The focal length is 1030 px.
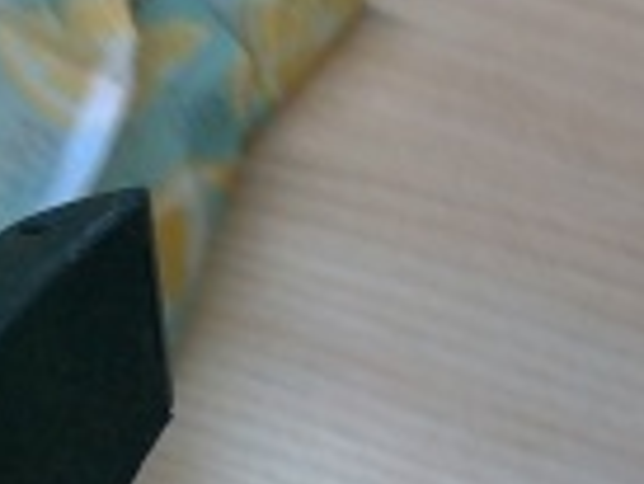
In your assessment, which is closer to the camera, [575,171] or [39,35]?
[39,35]

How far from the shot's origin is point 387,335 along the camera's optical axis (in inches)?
9.27

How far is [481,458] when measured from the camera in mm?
217

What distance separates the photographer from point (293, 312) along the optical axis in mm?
243

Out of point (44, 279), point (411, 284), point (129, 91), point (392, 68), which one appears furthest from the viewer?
point (392, 68)

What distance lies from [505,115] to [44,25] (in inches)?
4.46

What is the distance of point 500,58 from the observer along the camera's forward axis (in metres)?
0.275

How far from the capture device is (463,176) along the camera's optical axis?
0.256 metres

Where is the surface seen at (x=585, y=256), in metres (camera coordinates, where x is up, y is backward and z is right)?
(-0.004, -0.239, 0.063)

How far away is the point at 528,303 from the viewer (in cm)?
23.4

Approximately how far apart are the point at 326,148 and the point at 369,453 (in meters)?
0.083

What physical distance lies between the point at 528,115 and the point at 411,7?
0.051 m

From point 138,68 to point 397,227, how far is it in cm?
6.9

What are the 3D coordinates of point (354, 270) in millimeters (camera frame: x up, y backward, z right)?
(-6, -246, 9)

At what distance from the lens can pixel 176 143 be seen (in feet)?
0.762

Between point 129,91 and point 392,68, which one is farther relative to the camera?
point 392,68

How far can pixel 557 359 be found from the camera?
0.741 feet

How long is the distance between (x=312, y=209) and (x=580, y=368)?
3.03 inches

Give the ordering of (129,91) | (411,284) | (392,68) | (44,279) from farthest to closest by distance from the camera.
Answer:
1. (392,68)
2. (411,284)
3. (129,91)
4. (44,279)

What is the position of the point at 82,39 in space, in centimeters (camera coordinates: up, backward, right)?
(4.1, -21.6, -4.7)

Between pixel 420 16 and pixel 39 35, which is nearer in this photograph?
pixel 39 35

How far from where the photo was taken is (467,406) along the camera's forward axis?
8.79 inches

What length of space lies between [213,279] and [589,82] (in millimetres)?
110
